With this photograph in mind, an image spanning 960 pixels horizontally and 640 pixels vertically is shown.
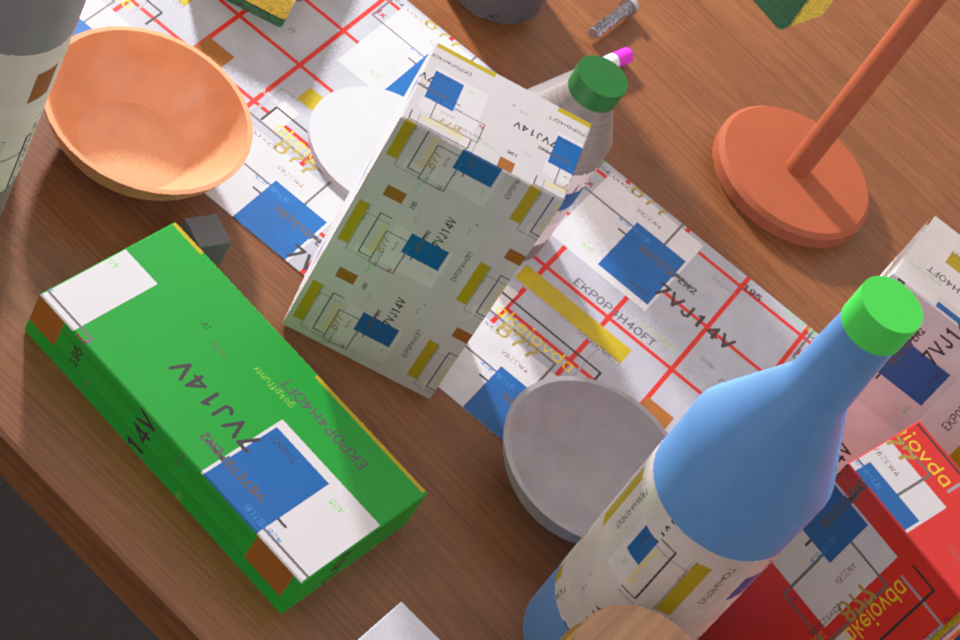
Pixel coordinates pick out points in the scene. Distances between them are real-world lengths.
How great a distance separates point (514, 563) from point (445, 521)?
42 millimetres

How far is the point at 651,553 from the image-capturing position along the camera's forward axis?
1.08 metres

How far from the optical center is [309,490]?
114.2 cm

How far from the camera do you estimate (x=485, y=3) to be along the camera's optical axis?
4.710ft

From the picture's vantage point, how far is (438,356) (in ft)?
4.01

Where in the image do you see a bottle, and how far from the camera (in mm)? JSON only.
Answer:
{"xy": [729, 480], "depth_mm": 1034}

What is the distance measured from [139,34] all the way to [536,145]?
265 mm

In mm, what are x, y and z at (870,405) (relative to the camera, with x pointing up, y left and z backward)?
(-44, -202, -1198)

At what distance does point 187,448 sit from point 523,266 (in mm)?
284

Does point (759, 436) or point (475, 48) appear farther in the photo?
point (475, 48)

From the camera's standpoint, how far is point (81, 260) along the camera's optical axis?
1.21m

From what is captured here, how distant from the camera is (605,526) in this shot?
111.5 centimetres

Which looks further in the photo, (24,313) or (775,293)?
(775,293)

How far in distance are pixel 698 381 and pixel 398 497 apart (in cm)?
25.0

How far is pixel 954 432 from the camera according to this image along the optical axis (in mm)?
1180

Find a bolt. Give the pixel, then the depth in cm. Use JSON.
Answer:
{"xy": [614, 18], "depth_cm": 149.0}

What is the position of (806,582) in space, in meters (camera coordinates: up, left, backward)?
(-0.130, -0.162, -1.147)

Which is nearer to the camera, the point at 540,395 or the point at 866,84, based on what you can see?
the point at 540,395

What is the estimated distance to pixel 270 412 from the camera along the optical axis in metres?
1.16
